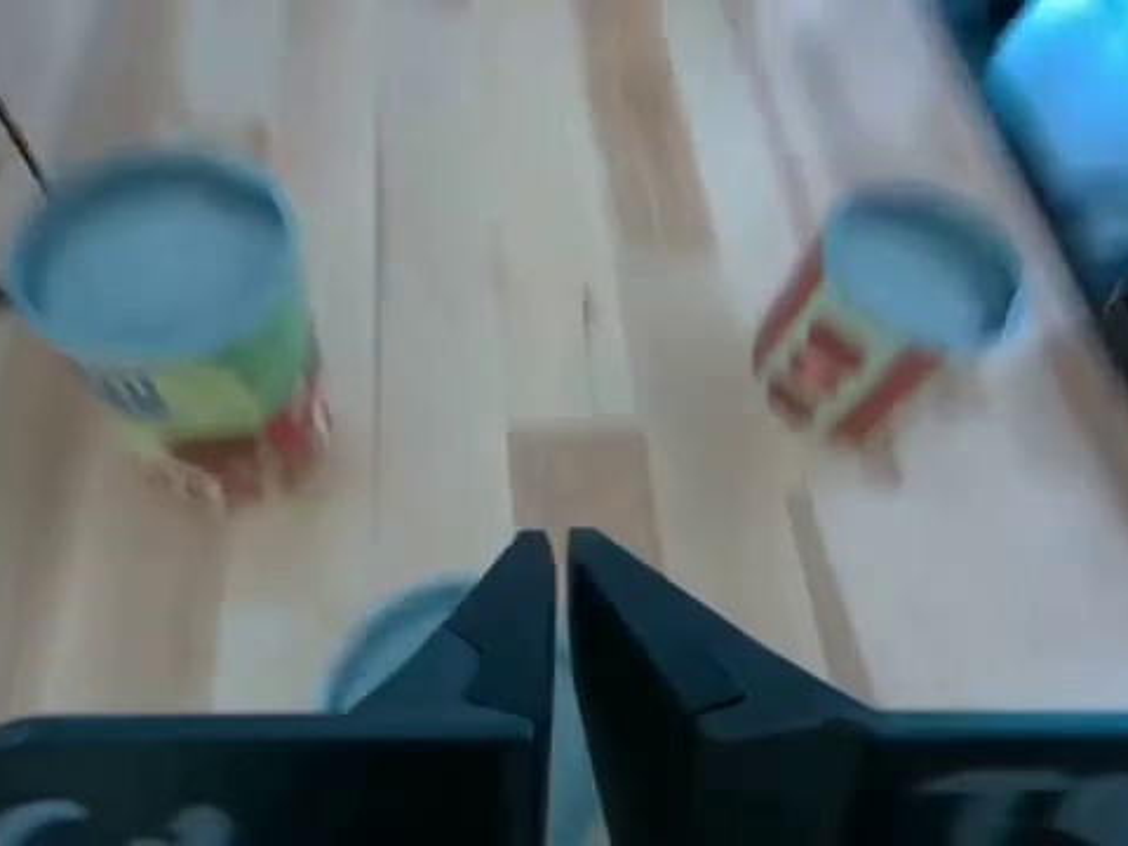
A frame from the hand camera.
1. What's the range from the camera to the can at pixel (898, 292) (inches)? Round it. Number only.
9
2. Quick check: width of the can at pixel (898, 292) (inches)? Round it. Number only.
2
